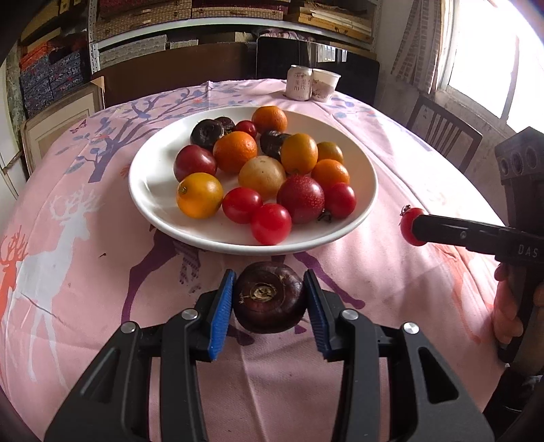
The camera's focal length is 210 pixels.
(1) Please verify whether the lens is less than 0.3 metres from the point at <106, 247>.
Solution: Yes.
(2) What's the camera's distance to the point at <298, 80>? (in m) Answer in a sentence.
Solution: That's 0.418 metres.
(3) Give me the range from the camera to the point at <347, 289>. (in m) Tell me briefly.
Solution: 0.146 metres.
